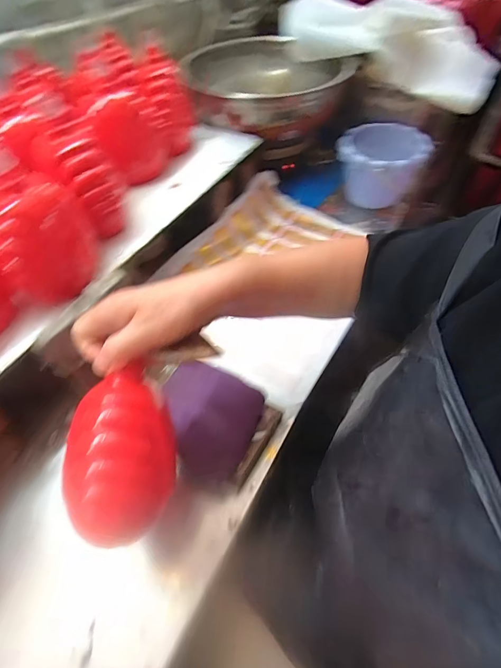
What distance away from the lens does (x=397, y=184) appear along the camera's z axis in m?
0.717

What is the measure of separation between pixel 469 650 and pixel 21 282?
1.569 feet

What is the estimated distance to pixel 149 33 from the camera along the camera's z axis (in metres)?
1.052

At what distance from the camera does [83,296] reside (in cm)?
42.0

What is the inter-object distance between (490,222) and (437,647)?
0.905ft

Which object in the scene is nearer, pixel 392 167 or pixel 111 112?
pixel 111 112

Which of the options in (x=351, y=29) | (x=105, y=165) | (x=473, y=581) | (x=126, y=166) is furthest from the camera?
(x=351, y=29)

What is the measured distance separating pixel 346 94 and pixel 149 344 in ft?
2.406

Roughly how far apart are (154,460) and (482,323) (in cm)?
25.8

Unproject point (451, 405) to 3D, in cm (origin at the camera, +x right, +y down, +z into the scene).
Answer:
(13.2, 4.7, 23.9)

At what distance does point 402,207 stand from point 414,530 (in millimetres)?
693

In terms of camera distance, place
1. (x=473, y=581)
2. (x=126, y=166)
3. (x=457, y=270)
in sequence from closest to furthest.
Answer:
(x=473, y=581) → (x=457, y=270) → (x=126, y=166)

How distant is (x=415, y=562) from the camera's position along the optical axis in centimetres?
22.8

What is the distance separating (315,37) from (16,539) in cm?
108.1

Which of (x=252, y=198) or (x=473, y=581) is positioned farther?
(x=252, y=198)

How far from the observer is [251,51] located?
861 mm

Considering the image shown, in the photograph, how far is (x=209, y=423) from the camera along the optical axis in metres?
0.420

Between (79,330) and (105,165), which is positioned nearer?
(79,330)

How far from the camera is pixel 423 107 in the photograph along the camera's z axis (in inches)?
33.95

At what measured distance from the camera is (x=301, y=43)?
86.4 centimetres

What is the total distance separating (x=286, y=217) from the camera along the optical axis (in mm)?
753

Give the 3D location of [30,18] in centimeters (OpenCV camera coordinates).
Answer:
(-53.1, -76.4, 87.9)

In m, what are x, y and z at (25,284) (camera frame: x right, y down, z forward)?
(-0.251, -0.056, 0.406)
